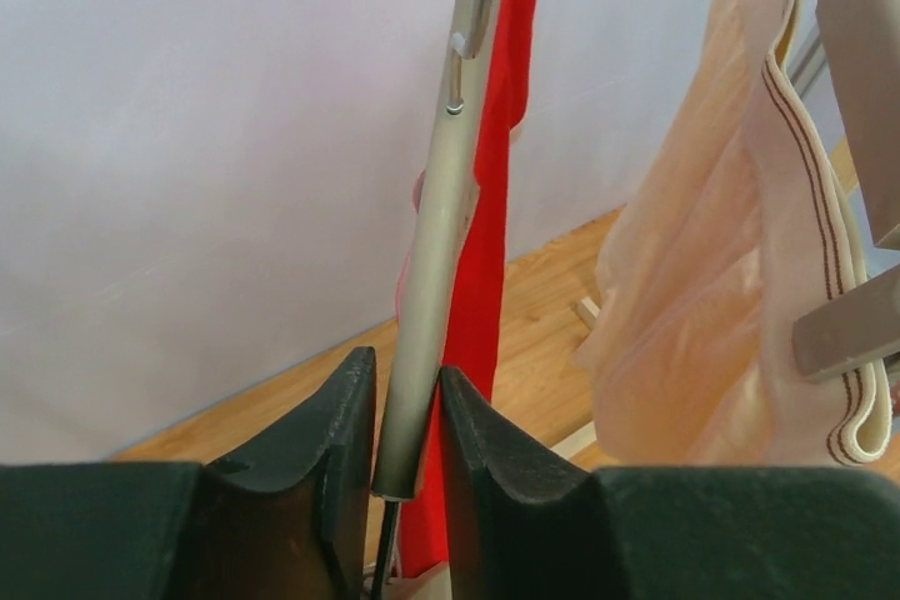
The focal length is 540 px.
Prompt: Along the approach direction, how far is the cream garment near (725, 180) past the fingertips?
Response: Approximately 11.4 cm.

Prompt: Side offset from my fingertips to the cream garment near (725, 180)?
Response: Roughly 13.7 cm to the right.

